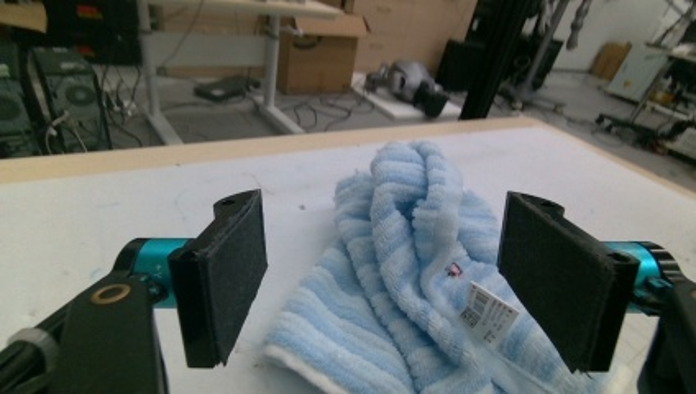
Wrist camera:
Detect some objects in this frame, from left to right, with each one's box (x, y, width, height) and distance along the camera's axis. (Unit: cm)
white desk: [0, 118, 696, 274]; 24.2 cm
black computer tower: [0, 43, 43, 116]; 111.5 cm
black computer tower: [31, 48, 81, 106]; 125.2 cm
light blue striped towel: [264, 143, 366, 251]; 20.4 cm
brown cardboard box: [277, 15, 91, 79]; 233.5 cm
brown cardboard box: [591, 43, 39, 37]; 424.2 cm

